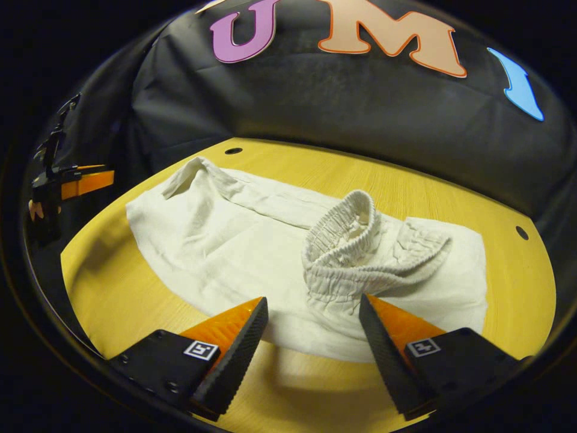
Prompt: Which one is less deep in the scene, the point at (x=299, y=343) or the trousers at pixel (x=228, y=240)?
Response: the point at (x=299, y=343)

Prompt: how far away is the table at pixel (x=467, y=199) from the camera in this shot
Answer in meters.
Response: approximately 0.316 meters

Prompt: dist the trousers at pixel (x=228, y=240) to the point at (x=219, y=273) in meters?
Response: approximately 0.056 meters

